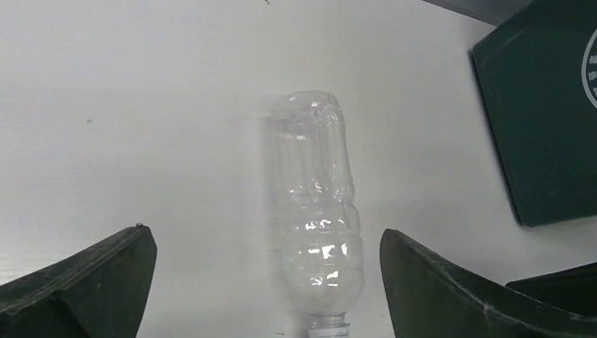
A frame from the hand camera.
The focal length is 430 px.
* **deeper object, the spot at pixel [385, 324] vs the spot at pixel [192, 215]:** The spot at pixel [385, 324]
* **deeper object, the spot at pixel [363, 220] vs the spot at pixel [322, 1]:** The spot at pixel [322, 1]
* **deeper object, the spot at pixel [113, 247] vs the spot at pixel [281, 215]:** The spot at pixel [281, 215]
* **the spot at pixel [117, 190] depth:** 31 cm
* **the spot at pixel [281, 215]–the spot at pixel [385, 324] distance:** 14 cm
